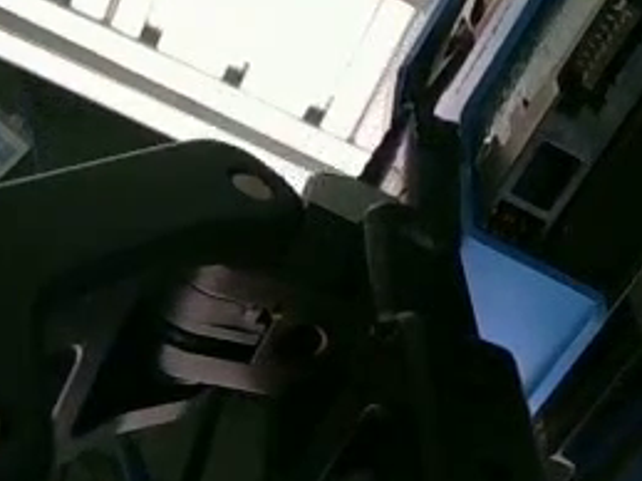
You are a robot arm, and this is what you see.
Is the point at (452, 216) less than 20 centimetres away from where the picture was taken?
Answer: Yes
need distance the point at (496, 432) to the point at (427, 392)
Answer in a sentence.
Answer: Measured point to point, the point at (496, 432) and the point at (427, 392) are 0.7 centimetres apart.
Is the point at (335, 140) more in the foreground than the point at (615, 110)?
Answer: No
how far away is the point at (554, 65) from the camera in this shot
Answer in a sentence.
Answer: Looking through the camera, the point at (554, 65) is about 12.3 centimetres away.
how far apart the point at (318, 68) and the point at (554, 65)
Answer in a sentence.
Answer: Between the point at (318, 68) and the point at (554, 65), the distance is 33.3 centimetres.
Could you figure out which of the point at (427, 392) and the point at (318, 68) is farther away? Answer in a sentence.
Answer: Of the two, the point at (427, 392) and the point at (318, 68), the farther is the point at (318, 68).
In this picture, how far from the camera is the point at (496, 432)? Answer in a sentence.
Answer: From where the picture was taken, the point at (496, 432) is about 8.3 centimetres away.
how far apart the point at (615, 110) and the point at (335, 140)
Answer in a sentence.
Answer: Measured point to point, the point at (615, 110) and the point at (335, 140) are 35.2 centimetres apart.
